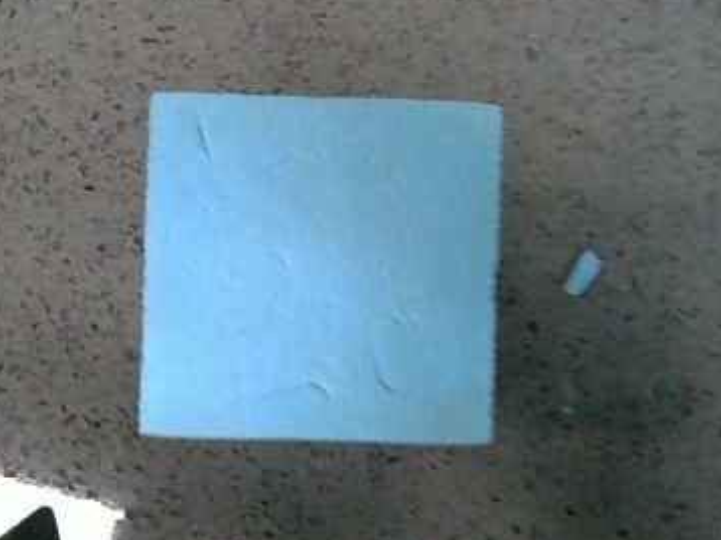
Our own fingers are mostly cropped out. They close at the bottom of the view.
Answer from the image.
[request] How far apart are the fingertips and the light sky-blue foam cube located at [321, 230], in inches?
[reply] 2.1
